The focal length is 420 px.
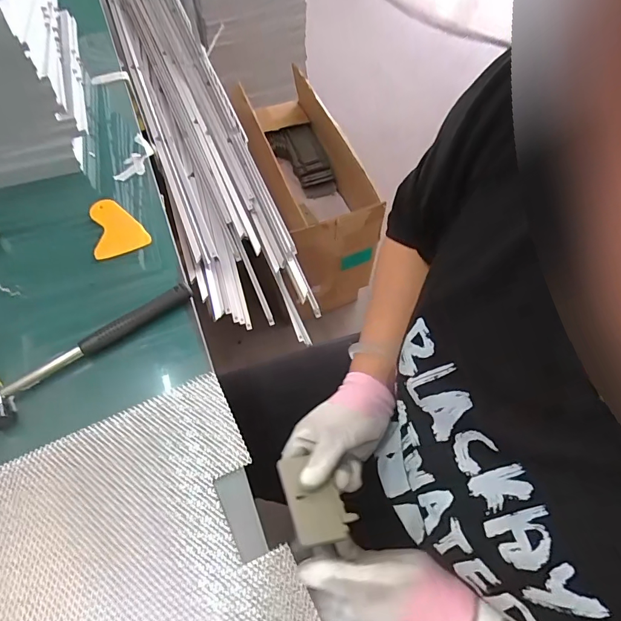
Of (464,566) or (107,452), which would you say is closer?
(464,566)

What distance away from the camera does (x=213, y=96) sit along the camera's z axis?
39.03 inches

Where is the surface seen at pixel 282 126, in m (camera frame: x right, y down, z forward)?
(-0.083, -0.505, 1.202)

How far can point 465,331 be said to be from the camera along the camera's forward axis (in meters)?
0.29

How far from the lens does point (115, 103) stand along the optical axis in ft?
2.63

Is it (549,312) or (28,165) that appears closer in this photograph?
(549,312)

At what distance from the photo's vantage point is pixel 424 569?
0.32m

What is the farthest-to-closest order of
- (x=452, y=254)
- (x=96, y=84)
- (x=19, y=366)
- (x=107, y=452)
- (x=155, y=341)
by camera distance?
(x=19, y=366) → (x=96, y=84) → (x=155, y=341) → (x=107, y=452) → (x=452, y=254)

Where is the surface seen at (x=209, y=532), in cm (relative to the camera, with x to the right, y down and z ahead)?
(-8.9, 19.6, 35.1)

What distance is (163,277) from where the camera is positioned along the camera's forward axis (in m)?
0.85

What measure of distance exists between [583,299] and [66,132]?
1.993 feet

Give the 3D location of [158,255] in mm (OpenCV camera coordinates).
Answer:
(-298, -105, 805)

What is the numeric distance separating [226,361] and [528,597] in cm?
103.0

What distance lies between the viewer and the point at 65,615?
311mm

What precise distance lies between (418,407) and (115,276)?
676 mm

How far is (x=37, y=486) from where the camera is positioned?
0.36m

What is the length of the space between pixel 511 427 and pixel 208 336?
100.4cm

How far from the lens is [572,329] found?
0.26 meters

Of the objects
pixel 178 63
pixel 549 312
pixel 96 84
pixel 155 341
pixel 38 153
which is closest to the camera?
pixel 549 312

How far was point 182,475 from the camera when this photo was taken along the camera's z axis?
376 millimetres

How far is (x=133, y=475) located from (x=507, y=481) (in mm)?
312

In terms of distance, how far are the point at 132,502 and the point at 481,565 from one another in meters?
0.29

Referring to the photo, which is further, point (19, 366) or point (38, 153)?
point (19, 366)
